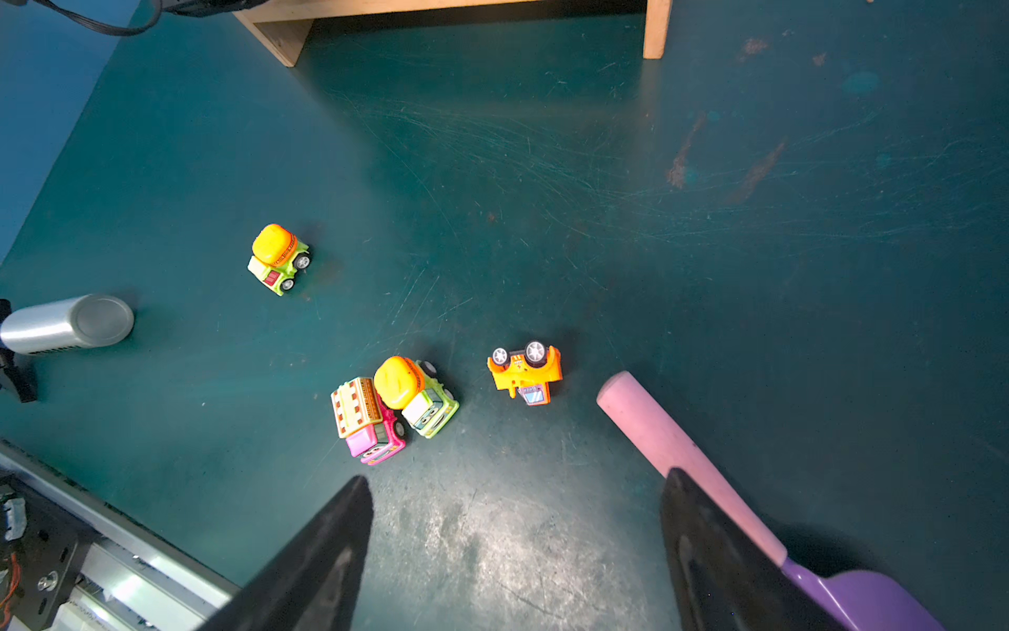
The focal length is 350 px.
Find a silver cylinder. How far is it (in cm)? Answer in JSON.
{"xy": [89, 321], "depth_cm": 32.6}
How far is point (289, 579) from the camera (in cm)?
6.2
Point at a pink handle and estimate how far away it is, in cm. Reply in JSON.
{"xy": [625, 399], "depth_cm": 19.6}
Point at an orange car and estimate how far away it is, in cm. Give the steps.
Position in the image: (523, 373)
Endpoints: (495, 381), (560, 368)
Apparent size = √((560 - 495)² + (381 - 368)²) = 66 px
Actual size ≈ 4.2 cm
Depth = focal length · actual size / apparent size = 350 · 4.2 / 66 = 22.3 cm
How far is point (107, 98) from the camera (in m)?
0.500
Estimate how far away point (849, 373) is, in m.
0.191
